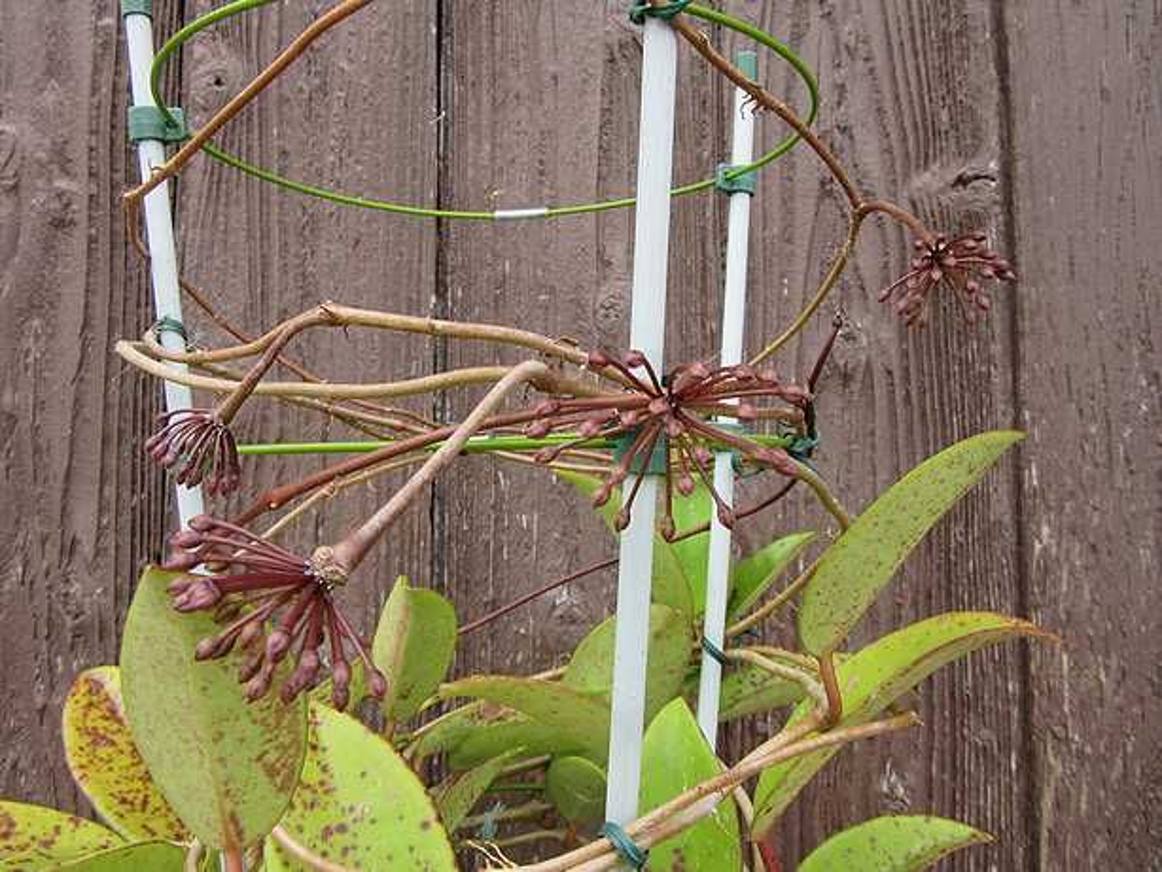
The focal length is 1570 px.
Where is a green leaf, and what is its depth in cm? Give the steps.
Pixel: (205, 725)
Edges: (139, 583), (265, 833)
Span in the image = √((265 - 139)² + (833 - 583)²) = 280 px
Physical span ≈ 8.0 cm
Distance from the camera = focal length × physical span / span in the image = 1570 × 8.0 / 280 = 44.9 cm
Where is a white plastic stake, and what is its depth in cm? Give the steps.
Pixel: (651, 347)
Edges: (623, 823), (663, 23)
Span in the image = √((663 - 623)² + (823 - 23)²) = 801 px
Physical span ≈ 25.1 cm
Distance from the camera = focal length × physical span / span in the image = 1570 × 25.1 / 801 = 49.2 cm
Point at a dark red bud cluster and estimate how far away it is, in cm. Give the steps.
Pixel: (267, 611)
Edges: (176, 534), (381, 697)
Span in the image = √((381 - 176)² + (697 - 534)²) = 262 px
Physical span ≈ 6.6 cm
Distance from the camera = focal length × physical span / span in the image = 1570 × 6.6 / 262 = 39.5 cm
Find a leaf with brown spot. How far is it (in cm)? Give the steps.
Pixel: (886, 687)
Edges: (754, 823), (985, 611)
Span in the image = √((985 - 754)² + (823 - 611)²) = 314 px
Physical span ≈ 11.2 cm
Distance from the camera = focal length × physical span / span in the image = 1570 × 11.2 / 314 = 56.0 cm
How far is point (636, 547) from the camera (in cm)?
49.2
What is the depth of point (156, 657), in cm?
43.8
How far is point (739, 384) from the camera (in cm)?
47.5
